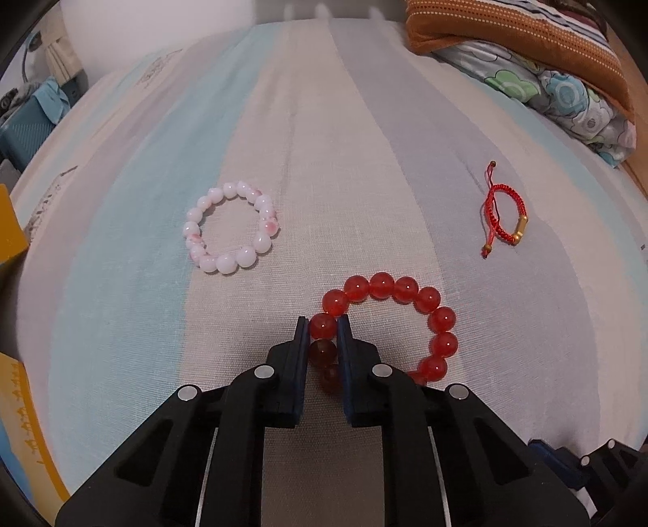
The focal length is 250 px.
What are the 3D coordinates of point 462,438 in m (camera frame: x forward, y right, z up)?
(0.047, 0.037, -0.046)

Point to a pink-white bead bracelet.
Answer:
(231,233)

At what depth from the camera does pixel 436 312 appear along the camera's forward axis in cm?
12.1

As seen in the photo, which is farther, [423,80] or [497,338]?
[423,80]

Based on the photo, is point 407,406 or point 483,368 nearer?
point 407,406

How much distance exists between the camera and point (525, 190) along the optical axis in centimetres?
17.9

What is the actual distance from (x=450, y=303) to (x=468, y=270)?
0.028m

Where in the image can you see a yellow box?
(11, 227)

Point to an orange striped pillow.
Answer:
(526, 52)

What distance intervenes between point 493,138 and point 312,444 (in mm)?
354

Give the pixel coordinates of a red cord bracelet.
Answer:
(506, 217)

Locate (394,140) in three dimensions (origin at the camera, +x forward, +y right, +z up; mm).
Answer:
(206, 68, 119)

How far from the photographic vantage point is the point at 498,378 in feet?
0.342

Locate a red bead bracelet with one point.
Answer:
(439, 318)

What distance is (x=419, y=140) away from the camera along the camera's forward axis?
20.9 cm

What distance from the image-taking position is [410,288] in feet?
0.413

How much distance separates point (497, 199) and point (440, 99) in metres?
0.218

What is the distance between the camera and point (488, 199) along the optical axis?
161 millimetres

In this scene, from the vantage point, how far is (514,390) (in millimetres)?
99

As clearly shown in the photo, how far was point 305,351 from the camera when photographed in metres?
0.096

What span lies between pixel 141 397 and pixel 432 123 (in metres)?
0.356

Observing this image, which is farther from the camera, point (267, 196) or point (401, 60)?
point (401, 60)
